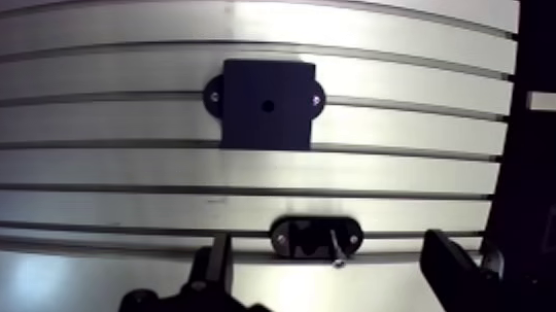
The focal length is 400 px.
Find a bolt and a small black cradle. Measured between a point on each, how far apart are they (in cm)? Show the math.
Bolt: at (339, 263), depth: about 42.7 cm
Small black cradle: at (299, 236), depth: about 42.4 cm
Offset across the image: about 5.5 cm
Depth offset = 42.7 - 42.4 = 0.3 cm
Total distance = sqrt(offset across the image^2 + depth offset^2) = sqrt(5.5^2 + 0.3^2) = 5.5 cm
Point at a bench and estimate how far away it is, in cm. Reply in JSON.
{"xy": [82, 169], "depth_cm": 39.9}
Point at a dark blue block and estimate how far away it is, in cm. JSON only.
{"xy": [268, 128], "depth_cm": 32.2}
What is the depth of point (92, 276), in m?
0.434
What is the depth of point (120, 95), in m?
0.378
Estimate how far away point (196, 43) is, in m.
0.363
